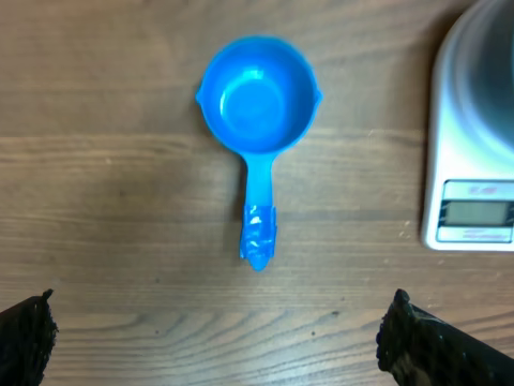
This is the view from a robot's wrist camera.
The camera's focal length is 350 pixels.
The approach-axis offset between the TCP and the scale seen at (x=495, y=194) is 7.5 inches.
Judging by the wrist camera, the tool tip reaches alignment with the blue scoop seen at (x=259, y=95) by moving up.
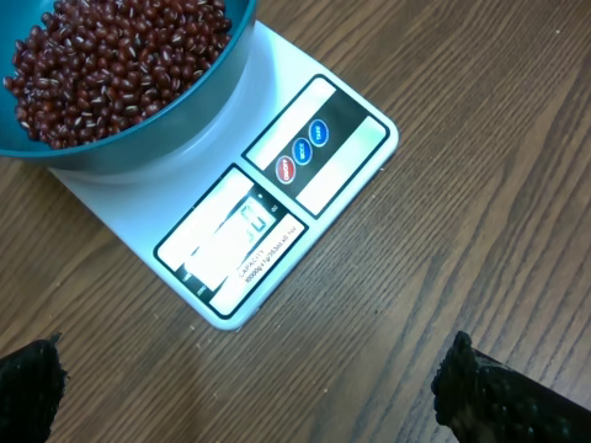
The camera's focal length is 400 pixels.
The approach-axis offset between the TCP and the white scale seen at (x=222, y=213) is 5.1 inches.
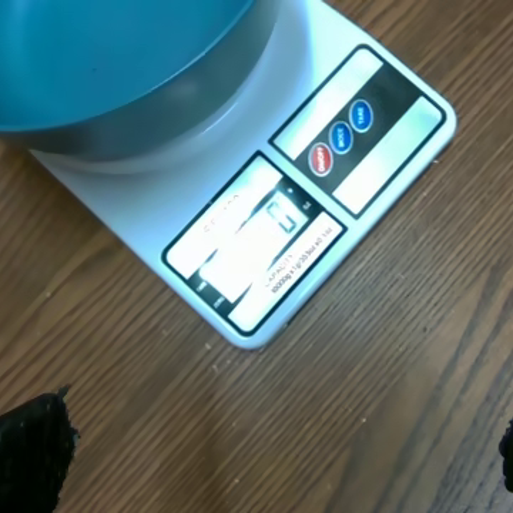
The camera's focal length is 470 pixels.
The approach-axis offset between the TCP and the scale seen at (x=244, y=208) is 5.1 inches.
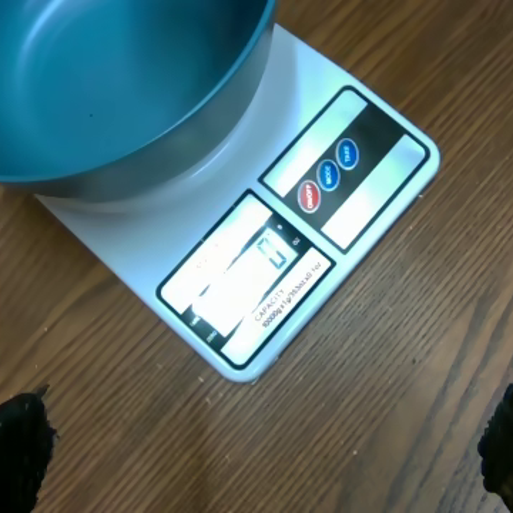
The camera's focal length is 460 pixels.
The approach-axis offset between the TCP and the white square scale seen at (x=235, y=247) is 5.1 inches.
